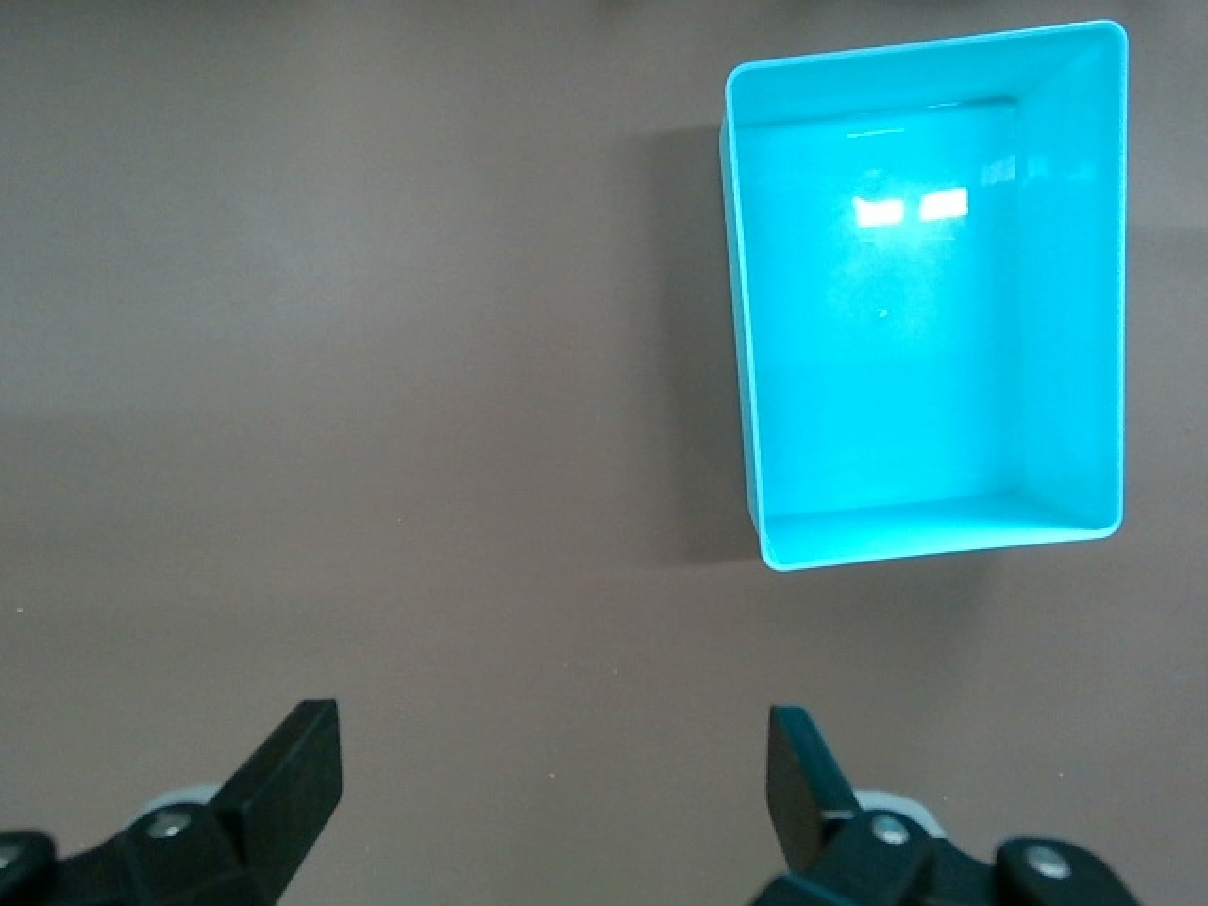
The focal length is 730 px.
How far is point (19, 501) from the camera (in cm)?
59.2
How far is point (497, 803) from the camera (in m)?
0.633
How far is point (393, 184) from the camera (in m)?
0.548
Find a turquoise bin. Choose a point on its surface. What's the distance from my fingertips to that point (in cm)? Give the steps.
Where the fingertips would meet: at (560, 721), depth ≈ 16.4 cm
Turquoise bin: at (925, 193), depth ≈ 54.2 cm
Forward = object depth − fingertip depth = 54.2 − 16.4 = 37.8 cm
Right of the fingertips ≈ 24.8 cm
Down from the fingertips ≈ -25.6 cm
Distance = √(forward² + right² + down²) = √(37.8² + 24.8² + (-25.6)²) = 52.0 cm
